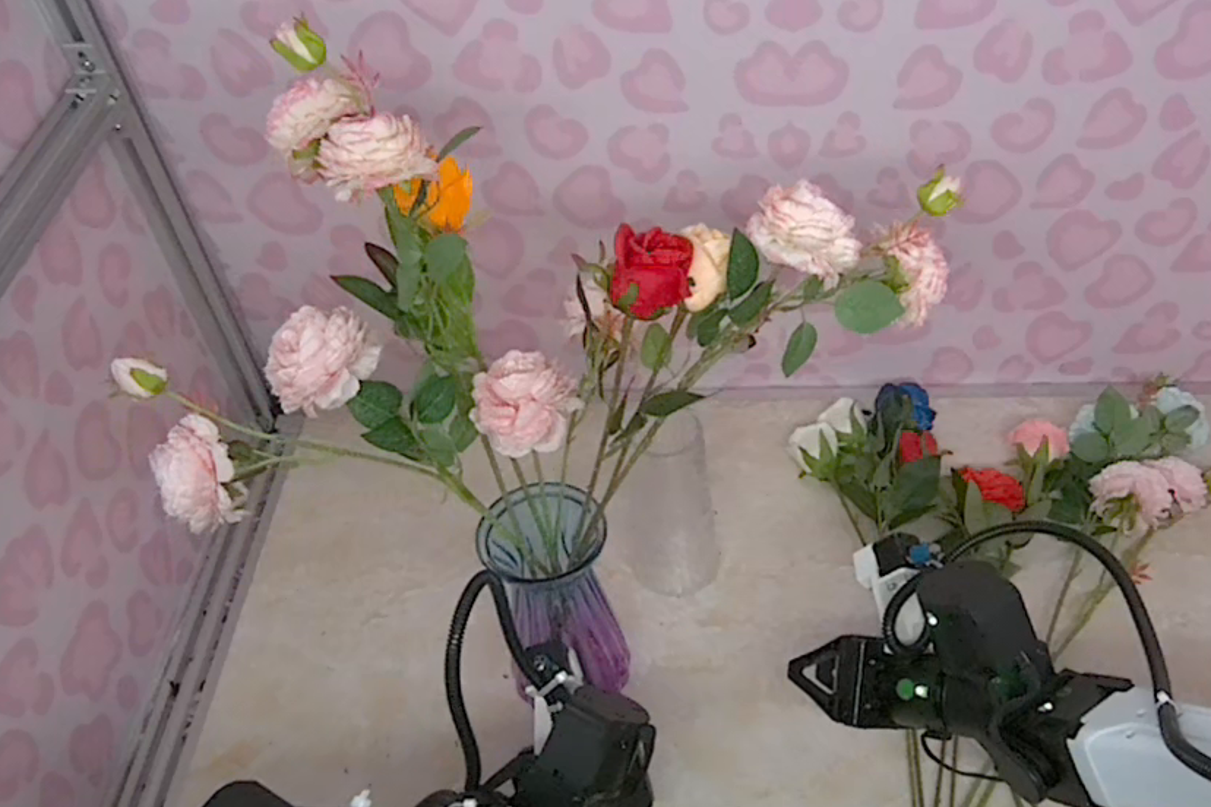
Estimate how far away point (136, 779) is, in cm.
99.0
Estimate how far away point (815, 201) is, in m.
0.707
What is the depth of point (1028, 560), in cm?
108.9
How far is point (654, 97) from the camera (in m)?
1.006
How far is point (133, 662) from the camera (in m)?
1.029
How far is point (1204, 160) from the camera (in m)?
1.054
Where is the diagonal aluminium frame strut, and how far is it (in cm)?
(73, 135), 88.5 cm
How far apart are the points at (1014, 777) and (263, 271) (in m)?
0.896
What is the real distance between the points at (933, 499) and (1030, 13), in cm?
45.5
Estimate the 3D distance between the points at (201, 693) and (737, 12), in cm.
78.8
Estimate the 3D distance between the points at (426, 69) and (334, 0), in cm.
9.0
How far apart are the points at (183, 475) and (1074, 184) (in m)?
0.835
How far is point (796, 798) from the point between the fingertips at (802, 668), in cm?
12.0
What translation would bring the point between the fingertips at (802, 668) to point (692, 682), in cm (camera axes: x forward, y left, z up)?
10.7, 9.4, -3.0
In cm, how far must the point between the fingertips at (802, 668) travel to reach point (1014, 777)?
24.0
